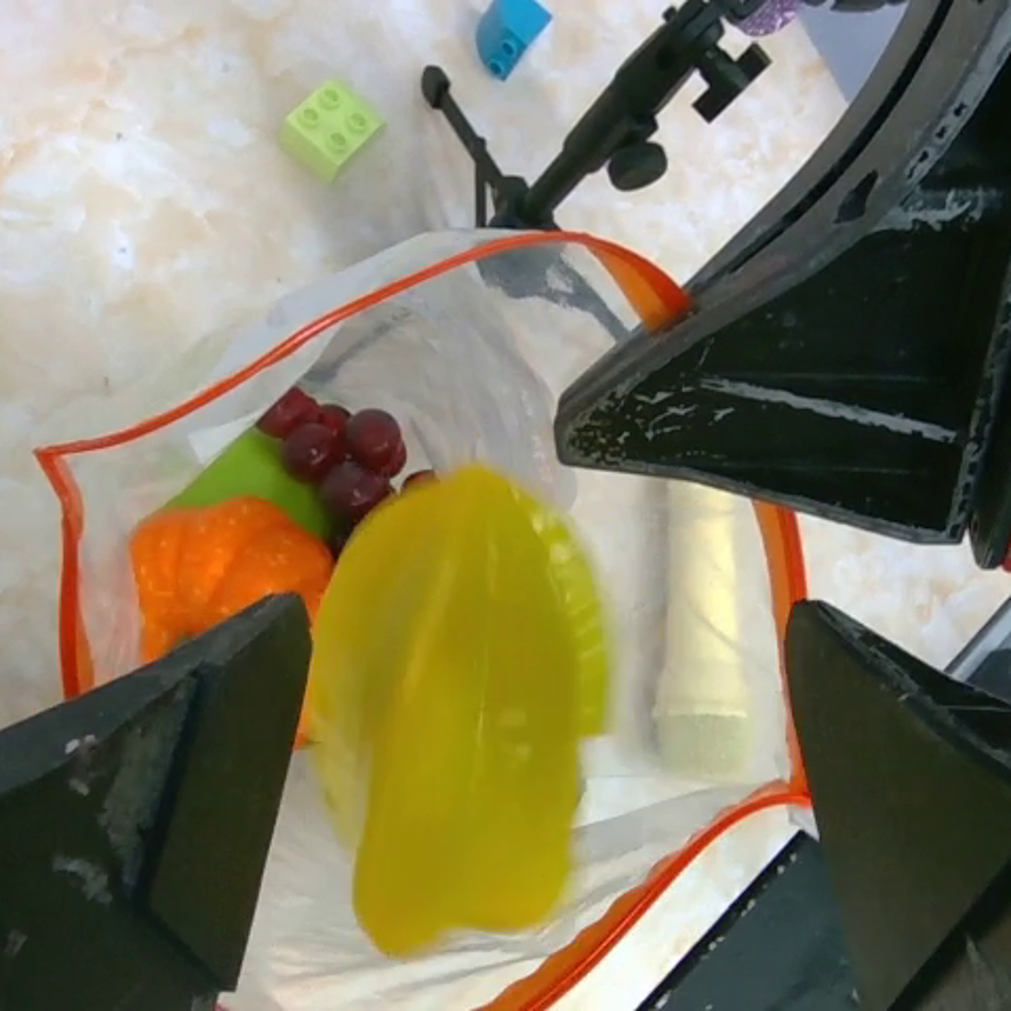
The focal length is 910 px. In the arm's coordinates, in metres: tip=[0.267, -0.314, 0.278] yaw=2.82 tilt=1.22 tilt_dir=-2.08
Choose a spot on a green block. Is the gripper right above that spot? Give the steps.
Green block: pixel (335, 125)
Spot straight below the gripper: (539, 623)
Offset right in the picture ≈ 0.004 m
Offset up in the picture ≈ 0.273 m
Picture right, in the arm's axes = (cos(yaw), sin(yaw)) = (cos(2.82), sin(2.82)) = (-0.949, 0.316)
Picture up, in the arm's axes = (-sin(yaw), cos(yaw)) = (-0.316, -0.949)
Move = offset right · picture right + offset up · picture up = 0.004 · (-0.949, 0.316) + 0.273 · (-0.316, -0.949) = (-0.090, -0.258) m
New position = tip + move = (0.267, -0.314) + (-0.090, -0.258) = (0.177, -0.572) m
Distance to move = √((-0.090)² + (-0.258)²) = 0.273 m
Lined up (within 0.02 m)? 0.273 ≥ 0.02, so no
